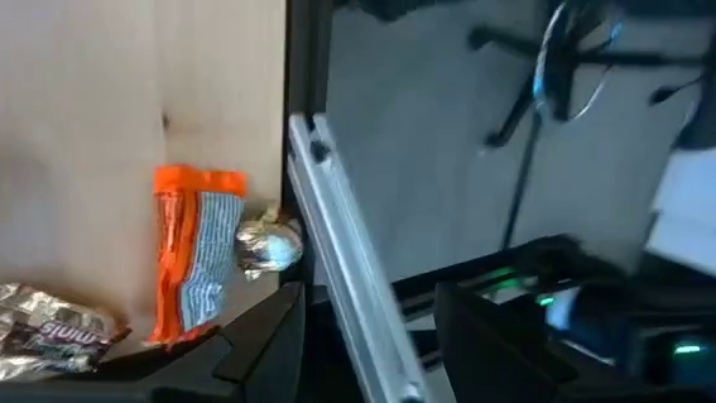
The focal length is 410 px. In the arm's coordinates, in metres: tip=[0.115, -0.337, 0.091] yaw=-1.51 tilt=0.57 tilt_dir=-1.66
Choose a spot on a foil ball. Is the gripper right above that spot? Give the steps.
Foil ball: at (268, 243)
Where the gripper would land: (244, 196)
Error right in the picture ≈ 0.007 m
Error up in the picture ≈ -0.022 m
Picture right, in the arm's axes = (cos(yaw), sin(yaw)) = (cos(-1.51), sin(-1.51)) = (0.061, -0.998)
Picture up, in the arm's axes = (-sin(yaw), cos(yaw)) = (0.998, 0.061)
Move = error right * picture right + error up * picture up = 0.007 * (0.061, -0.998) + (-0.022) * (0.998, 0.061) = (-0.022, -0.008) m
New position = tip + move = (0.115, -0.337) + (-0.022, -0.008) = (0.093, -0.345) m
Distance to move = sqrt((-0.022)^2 + (-0.008)^2) = 0.023 m
Lined up (within 0.02 m)? 0.023 >= 0.02, so no
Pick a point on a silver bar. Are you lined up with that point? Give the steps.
Silver bar: at (46, 331)
Where the gripper would land: (244, 196)
Error right in the picture ≈ -0.086 m
Error up in the picture ≈ -0.038 m
Picture right, in the arm's axes = (cos(yaw), sin(yaw)) = (cos(-1.51), sin(-1.51)) = (0.061, -0.998)
Picture up, in the arm's axes = (-sin(yaw), cos(yaw)) = (0.998, 0.061)
Move = error right * picture right + error up * picture up = -0.086 * (0.061, -0.998) + (-0.038) * (0.998, 0.061) = (-0.043, 0.084) m
New position = tip + move = (0.115, -0.337) + (-0.043, 0.084) = (0.072, -0.253) m
Distance to move = sqrt((-0.043)^2 + 0.084^2) = 0.094 m
Lined up (within 0.02 m)? 0.094 >= 0.02, so no
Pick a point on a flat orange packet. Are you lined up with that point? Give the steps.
Flat orange packet: at (195, 253)
Where the gripper would land: (244, 196)
Error right in the picture ≈ -0.027 m
Error up in the picture ≈ -0.018 m
Picture right, in the arm's axes = (cos(yaw), sin(yaw)) = (cos(-1.51), sin(-1.51)) = (0.061, -0.998)
Picture up, in the arm's axes = (-sin(yaw), cos(yaw)) = (0.998, 0.061)
Move = error right * picture right + error up * picture up = -0.027 * (0.061, -0.998) + (-0.018) * (0.998, 0.061) = (-0.020, 0.026) m
New position = tip + move = (0.115, -0.337) + (-0.020, 0.026) = (0.095, -0.311) m
Distance to move = sqrt((-0.020)^2 + 0.026^2) = 0.033 m
Lined up (within 0.02 m)? 0.033 >= 0.02, so no
